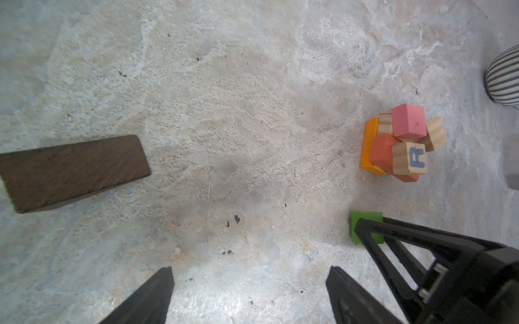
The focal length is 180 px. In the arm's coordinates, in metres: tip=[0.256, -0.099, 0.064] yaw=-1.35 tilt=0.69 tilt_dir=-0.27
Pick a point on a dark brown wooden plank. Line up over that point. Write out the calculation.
Dark brown wooden plank: at (49, 176)
Going straight down, the gripper lands at: (222, 248)
Gap right in the image ~ -0.102 m
Gap up in the image ~ 0.051 m
Image right, in the arm's axes = (cos(yaw), sin(yaw)) = (cos(-1.35), sin(-1.35)) = (0.219, -0.976)
Image up, in the arm's axes = (-sin(yaw), cos(yaw)) = (0.976, 0.219)
Move = gap right * image right + gap up * image up = -0.102 * (0.219, -0.976) + 0.051 * (0.976, 0.219) = (0.027, 0.111) m
Goal = tip + move = (0.256, -0.099) + (0.027, 0.111) = (0.283, 0.012) m
Distance to move = sqrt(0.027**2 + 0.111**2) = 0.114 m
Lined up already (within 0.02 m)? 0.114 >= 0.02, so no
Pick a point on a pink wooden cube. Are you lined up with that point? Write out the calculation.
Pink wooden cube: at (408, 115)
Going straight down, the gripper lands at: (222, 248)
Gap right in the image ~ 0.180 m
Gap up in the image ~ 0.116 m
Image right, in the arm's axes = (cos(yaw), sin(yaw)) = (cos(-1.35), sin(-1.35)) = (0.219, -0.976)
Image up, in the arm's axes = (-sin(yaw), cos(yaw)) = (0.976, 0.219)
Move = gap right * image right + gap up * image up = 0.180 * (0.219, -0.976) + 0.116 * (0.976, 0.219) = (0.153, -0.150) m
Goal = tip + move = (0.256, -0.099) + (0.153, -0.150) = (0.409, -0.249) m
Distance to move = sqrt(0.153**2 + (-0.150)**2) = 0.214 m
Lined up (within 0.02 m)? 0.214 >= 0.02, so no
